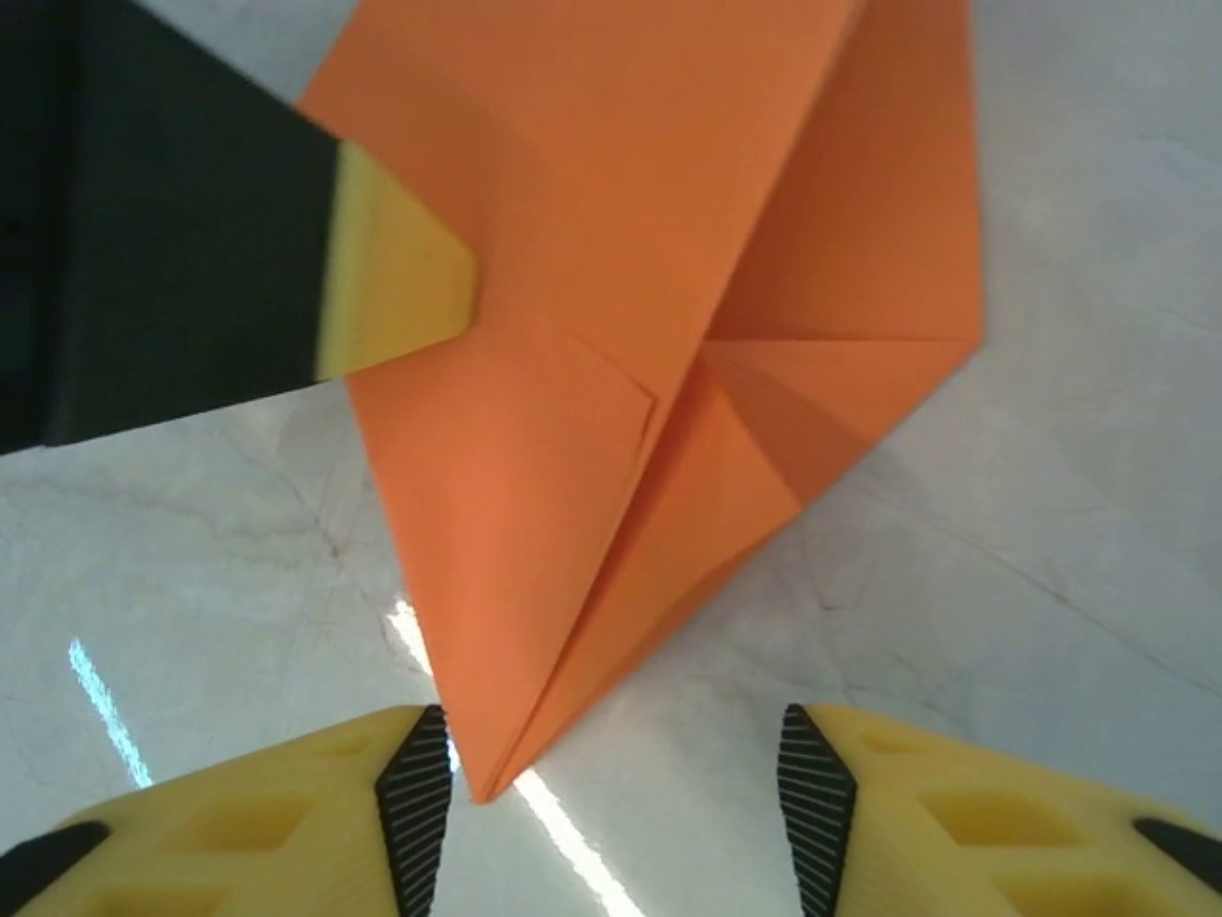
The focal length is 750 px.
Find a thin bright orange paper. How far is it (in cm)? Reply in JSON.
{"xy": [711, 201], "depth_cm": 13.0}
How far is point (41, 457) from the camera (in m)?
0.207
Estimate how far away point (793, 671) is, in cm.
14.1
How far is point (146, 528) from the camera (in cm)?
19.2
